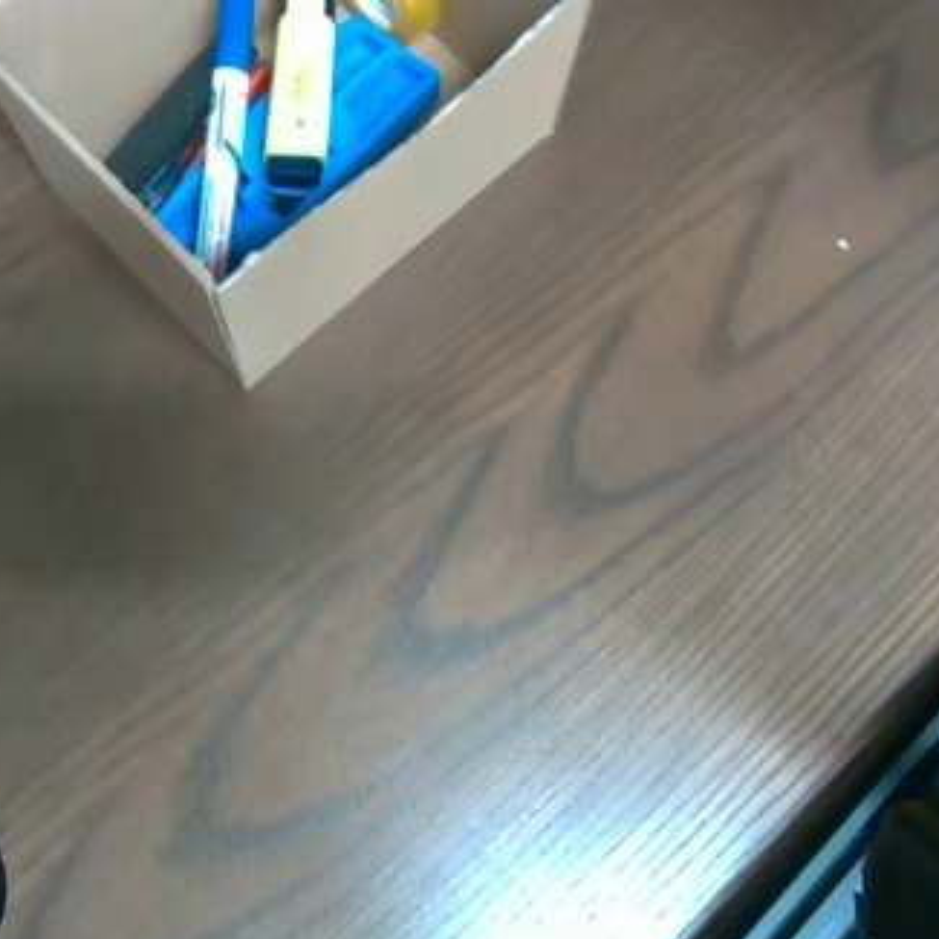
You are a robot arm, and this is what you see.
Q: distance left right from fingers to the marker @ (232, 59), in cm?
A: To be in line with the marker @ (232, 59), the fingertips should slide 7.9 cm to the left.
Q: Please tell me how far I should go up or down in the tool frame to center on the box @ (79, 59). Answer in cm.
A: The gripper's vertical error to the box @ (79, 59), expressed in its own frame, is 7.4 cm up.
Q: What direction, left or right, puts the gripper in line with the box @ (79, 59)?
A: To reach the box @ (79, 59), the hand has to go left.
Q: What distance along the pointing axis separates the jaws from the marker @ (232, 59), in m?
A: In the pointing direction, the distance still to close between the jaws and the marker @ (232, 59) is 0.362 m.
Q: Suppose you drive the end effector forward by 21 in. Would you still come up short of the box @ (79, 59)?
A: No
